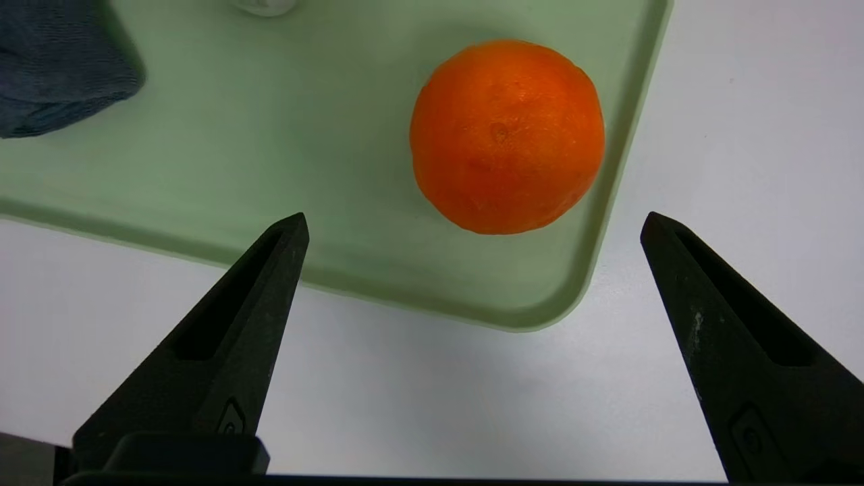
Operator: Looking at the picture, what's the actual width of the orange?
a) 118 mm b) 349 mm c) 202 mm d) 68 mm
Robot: d
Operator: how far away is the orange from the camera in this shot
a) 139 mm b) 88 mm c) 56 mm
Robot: a
